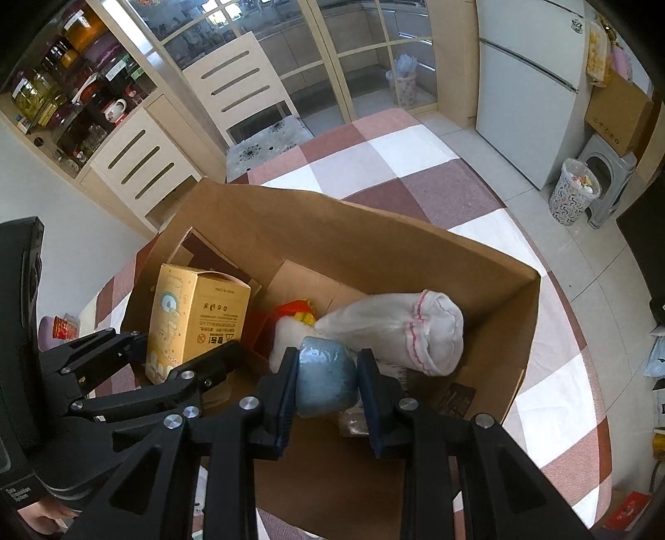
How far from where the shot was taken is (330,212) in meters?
0.134

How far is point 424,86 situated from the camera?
1.337m

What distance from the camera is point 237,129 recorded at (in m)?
1.044

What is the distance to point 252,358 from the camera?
237 millimetres

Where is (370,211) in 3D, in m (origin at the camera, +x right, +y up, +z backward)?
(0.020, 0.035, -0.115)

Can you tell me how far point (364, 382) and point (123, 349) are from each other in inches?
5.89

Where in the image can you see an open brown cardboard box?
[332, 232]

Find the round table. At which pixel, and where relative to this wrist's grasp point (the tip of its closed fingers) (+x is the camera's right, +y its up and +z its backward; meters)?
[415,165], offset (0.125, 0.210, -0.190)

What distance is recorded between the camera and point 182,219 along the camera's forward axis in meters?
0.171

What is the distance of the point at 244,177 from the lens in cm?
41.0

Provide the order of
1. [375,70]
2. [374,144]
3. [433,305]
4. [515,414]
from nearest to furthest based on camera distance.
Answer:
[433,305]
[515,414]
[374,144]
[375,70]

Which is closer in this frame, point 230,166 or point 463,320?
point 463,320

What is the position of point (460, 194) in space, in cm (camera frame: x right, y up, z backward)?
(17.3, 12.1, -28.4)

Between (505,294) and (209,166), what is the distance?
119.9 cm

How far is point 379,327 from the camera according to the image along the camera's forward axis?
0.180m

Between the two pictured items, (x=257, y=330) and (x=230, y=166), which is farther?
(x=230, y=166)

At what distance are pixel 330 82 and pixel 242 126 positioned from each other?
0.536 metres

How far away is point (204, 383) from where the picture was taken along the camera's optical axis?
0.114 metres

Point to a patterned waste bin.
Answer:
(573,195)

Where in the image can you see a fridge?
[523, 91]

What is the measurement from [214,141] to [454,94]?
4.622 ft
